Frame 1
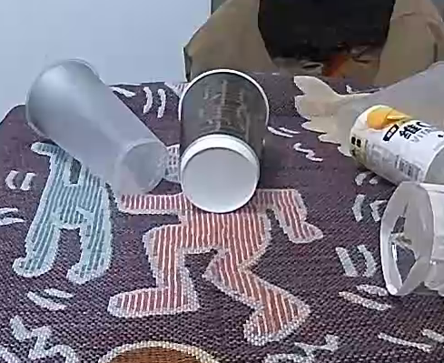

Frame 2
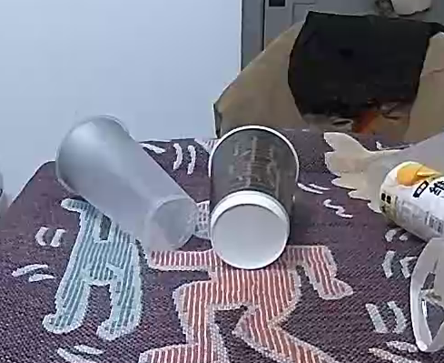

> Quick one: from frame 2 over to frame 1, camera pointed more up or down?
Down.
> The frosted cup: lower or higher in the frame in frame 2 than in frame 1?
Lower.
